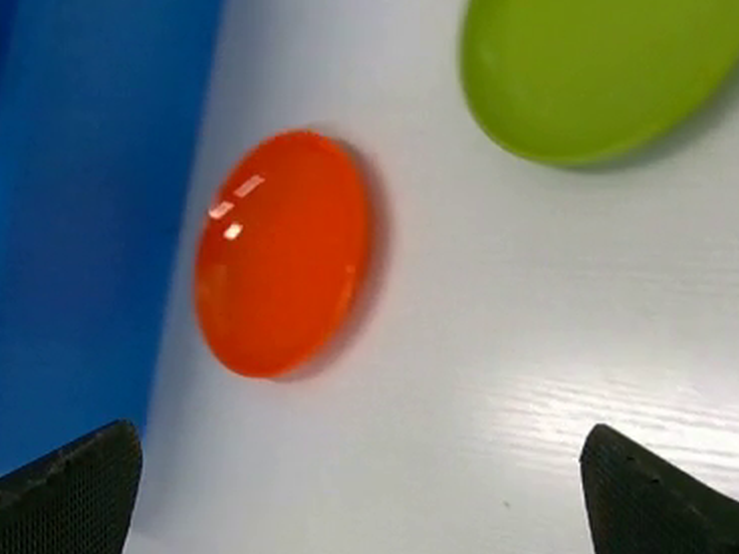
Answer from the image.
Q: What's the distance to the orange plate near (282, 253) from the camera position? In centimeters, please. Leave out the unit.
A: 48.4
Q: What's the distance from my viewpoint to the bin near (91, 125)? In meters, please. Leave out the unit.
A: 0.500
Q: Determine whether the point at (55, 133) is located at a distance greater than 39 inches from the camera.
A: no
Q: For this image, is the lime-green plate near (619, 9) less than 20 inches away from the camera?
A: yes
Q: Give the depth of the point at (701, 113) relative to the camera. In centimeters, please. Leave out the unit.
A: 32.9
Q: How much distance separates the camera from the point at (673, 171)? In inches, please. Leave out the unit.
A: 13.1
